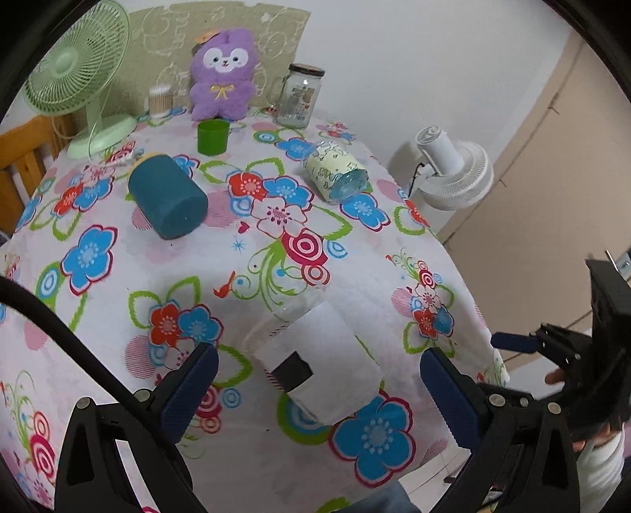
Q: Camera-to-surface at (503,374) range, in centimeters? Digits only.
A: 24.9
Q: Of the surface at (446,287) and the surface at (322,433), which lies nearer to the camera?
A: surface at (322,433)
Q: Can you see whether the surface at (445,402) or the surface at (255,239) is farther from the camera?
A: surface at (255,239)
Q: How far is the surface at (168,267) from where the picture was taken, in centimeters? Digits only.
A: 20.4
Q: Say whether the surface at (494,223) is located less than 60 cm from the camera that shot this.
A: No
